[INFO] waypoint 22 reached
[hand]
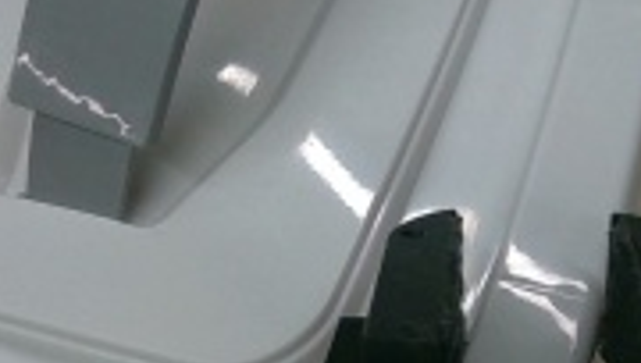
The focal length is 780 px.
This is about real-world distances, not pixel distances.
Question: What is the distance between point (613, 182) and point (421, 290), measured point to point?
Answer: 4.9 centimeters

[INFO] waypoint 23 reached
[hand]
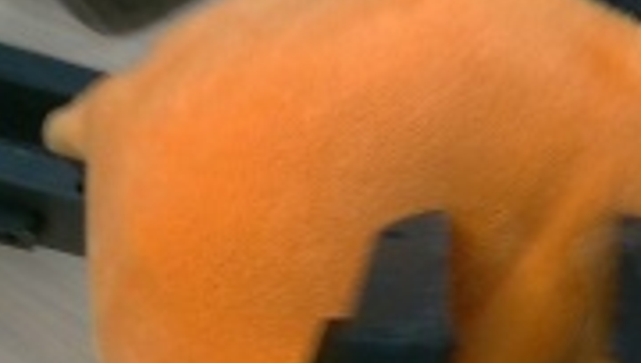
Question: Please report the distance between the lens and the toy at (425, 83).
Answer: 11.4 centimeters

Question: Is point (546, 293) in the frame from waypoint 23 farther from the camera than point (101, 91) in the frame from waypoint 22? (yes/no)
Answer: no

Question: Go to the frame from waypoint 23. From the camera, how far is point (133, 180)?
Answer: 11.3 centimeters

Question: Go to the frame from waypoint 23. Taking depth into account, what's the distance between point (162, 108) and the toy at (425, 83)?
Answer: 3.7 centimeters

